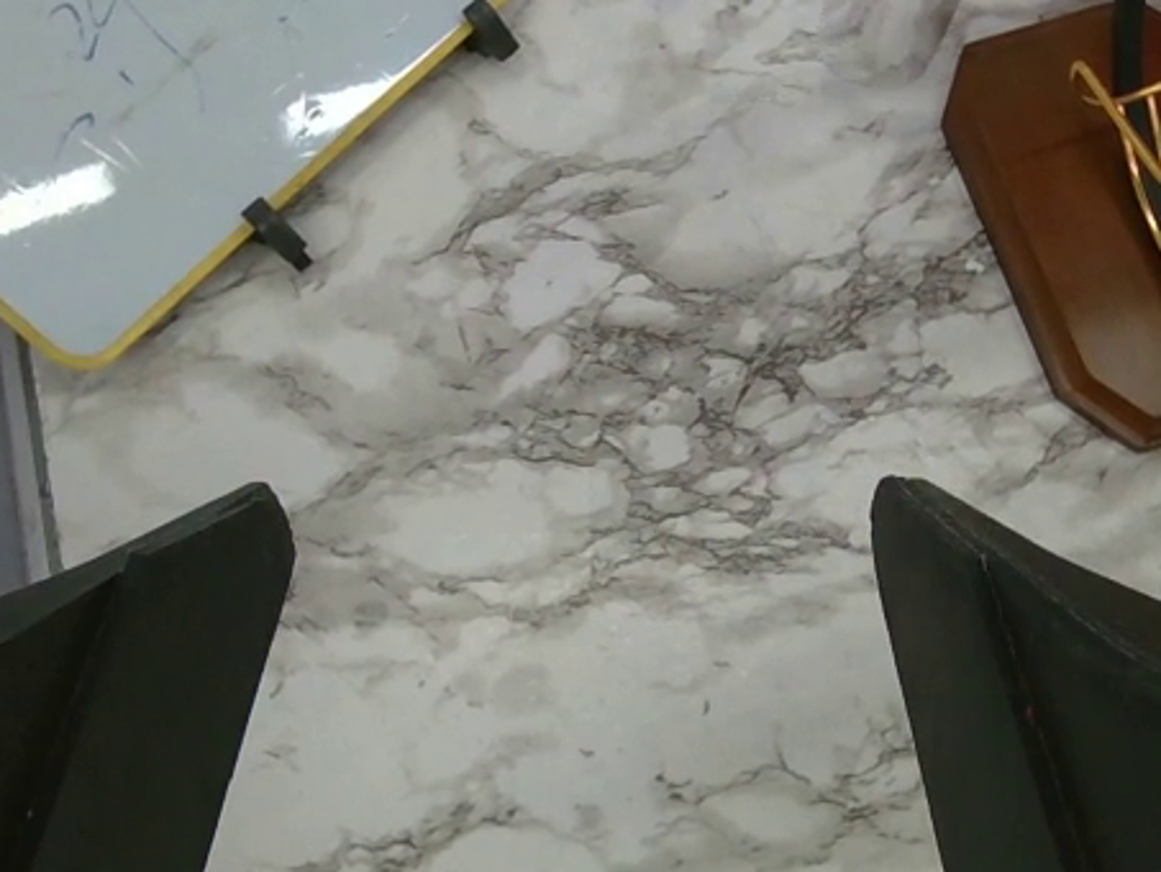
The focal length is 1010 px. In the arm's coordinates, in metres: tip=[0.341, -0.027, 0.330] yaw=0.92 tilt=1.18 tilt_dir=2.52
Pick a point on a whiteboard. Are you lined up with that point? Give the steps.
Whiteboard: pixel (108, 6)
Going straight down, the gripper lands at: (651, 630)
Offset right in the image ≈ -0.238 m
Offset up in the image ≈ 0.266 m
Image right, in the arm's axes = (cos(yaw), sin(yaw)) = (cos(0.92), sin(0.92)) = (0.606, 0.796)
Image up, in the arm's axes = (-sin(yaw), cos(yaw)) = (-0.796, 0.606)
Move = offset right × image right + offset up × image up = -0.238 × (0.606, 0.796) + 0.266 × (-0.796, 0.606) = (-0.356, -0.028) m
New position = tip + move = (0.341, -0.027) + (-0.356, -0.028) = (-0.015, -0.055) m
Distance to move = √((-0.356)² + (-0.028)²) = 0.357 m
Lined up (within 0.02 m)? 0.357 ≥ 0.02, so no
